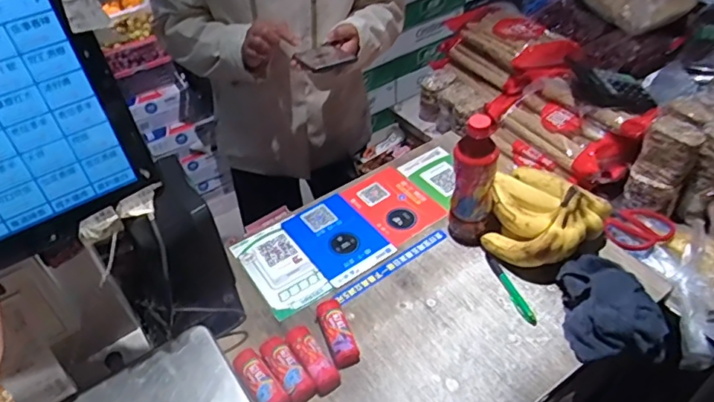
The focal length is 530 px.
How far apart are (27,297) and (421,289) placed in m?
0.510

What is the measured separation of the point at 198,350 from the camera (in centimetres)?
63.2

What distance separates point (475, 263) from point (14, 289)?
2.000 feet

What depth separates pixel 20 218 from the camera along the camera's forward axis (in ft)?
1.520

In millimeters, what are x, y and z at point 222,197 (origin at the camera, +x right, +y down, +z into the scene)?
(-579, -14, 2284)

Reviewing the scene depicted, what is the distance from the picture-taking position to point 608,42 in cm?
110.6

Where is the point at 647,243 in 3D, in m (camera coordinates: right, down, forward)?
(0.454, 0.067, 0.827)

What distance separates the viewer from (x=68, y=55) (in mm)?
437

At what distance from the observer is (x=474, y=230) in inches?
33.65

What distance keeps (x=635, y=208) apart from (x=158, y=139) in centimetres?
171.1

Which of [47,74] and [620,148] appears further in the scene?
[620,148]

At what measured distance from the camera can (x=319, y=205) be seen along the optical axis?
0.936 metres

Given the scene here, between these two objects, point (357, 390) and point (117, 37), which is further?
point (117, 37)

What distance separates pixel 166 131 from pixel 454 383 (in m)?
1.704

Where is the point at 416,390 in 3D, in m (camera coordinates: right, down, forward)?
(0.078, 0.245, 0.687)

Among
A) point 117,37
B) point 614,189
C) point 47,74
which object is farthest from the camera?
point 117,37

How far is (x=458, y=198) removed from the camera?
0.811 m

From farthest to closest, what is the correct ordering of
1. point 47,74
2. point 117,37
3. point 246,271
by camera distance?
point 117,37, point 246,271, point 47,74

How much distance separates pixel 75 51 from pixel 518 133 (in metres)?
0.823

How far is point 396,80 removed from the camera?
8.642ft

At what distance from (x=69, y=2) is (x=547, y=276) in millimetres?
675

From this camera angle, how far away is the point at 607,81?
98.1 cm

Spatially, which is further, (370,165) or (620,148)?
(370,165)
